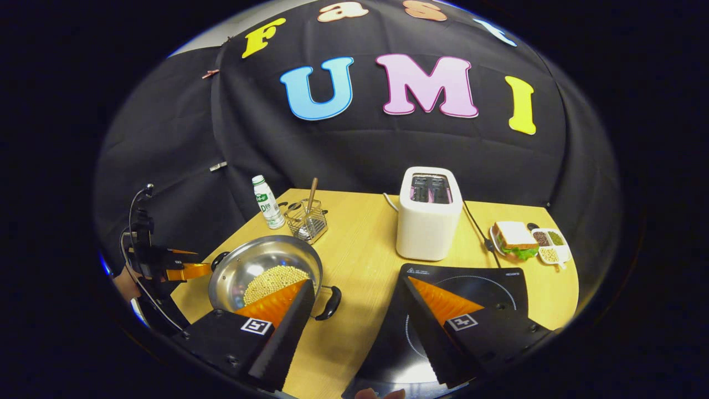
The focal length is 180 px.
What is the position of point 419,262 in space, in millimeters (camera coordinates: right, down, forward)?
(154, 161, 391)

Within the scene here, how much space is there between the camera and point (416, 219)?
1.094 ft

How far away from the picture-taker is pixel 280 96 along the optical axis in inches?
25.92

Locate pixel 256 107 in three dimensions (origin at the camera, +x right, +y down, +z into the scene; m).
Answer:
(-0.514, -0.563, 0.691)

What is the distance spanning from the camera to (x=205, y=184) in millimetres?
733

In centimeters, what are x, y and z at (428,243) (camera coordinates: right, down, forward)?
(15.5, 9.4, 35.1)

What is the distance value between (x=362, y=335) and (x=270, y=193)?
1.724ft

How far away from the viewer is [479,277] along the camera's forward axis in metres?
0.258

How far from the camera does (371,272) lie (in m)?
0.390

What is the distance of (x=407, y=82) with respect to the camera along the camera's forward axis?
1.713ft

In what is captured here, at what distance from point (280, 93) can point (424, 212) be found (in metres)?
0.859

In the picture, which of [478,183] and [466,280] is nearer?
[466,280]

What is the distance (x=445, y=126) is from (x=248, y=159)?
99.6cm

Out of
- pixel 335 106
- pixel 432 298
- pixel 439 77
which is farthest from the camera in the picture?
pixel 335 106

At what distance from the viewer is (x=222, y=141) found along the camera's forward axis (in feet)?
2.525

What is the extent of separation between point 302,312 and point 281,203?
769 millimetres

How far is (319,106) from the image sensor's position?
2.173 feet

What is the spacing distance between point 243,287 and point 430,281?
16.53 inches

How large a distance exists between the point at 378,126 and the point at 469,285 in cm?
68.7

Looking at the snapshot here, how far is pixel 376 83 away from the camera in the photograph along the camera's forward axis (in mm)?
557

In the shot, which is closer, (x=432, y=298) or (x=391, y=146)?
(x=432, y=298)

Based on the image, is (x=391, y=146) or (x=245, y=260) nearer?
(x=245, y=260)

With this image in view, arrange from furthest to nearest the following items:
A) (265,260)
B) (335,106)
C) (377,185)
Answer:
(377,185)
(335,106)
(265,260)
